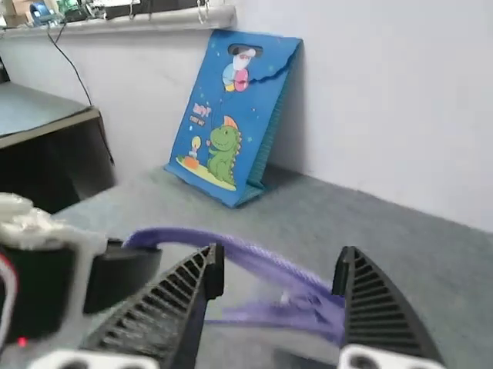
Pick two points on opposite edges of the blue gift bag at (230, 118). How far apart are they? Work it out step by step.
Actual span: about 27.0 cm
Edges: (209, 195), (254, 33)
Span in the image = sqrt((254 - 209)^2 + (195 - 33)^2) = 168 px
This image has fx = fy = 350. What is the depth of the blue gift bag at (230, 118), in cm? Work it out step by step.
Distance from the camera = focal length * actual span / span in the image = 350 * 27.0 / 168 = 56.2 cm
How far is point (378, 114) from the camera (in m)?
0.47
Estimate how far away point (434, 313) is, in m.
0.34
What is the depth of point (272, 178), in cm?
59.6
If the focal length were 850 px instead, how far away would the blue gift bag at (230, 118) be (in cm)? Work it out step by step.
Distance from the camera = focal length * actual span / span in the image = 850 * 27.0 / 168 = 136.6 cm
